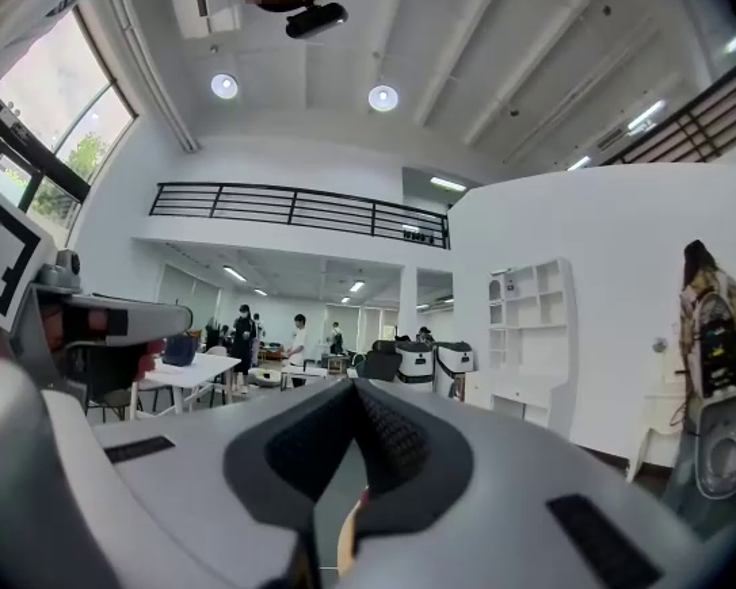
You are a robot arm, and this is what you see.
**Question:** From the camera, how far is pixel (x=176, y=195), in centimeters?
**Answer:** About 284.2 cm

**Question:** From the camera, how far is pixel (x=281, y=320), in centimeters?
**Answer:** About 610.3 cm

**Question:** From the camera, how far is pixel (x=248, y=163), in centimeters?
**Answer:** About 326.7 cm

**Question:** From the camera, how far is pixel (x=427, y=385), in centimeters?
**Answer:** About 249.5 cm

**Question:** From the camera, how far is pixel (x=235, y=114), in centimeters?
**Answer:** About 315.4 cm

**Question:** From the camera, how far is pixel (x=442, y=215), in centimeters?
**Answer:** About 388.4 cm

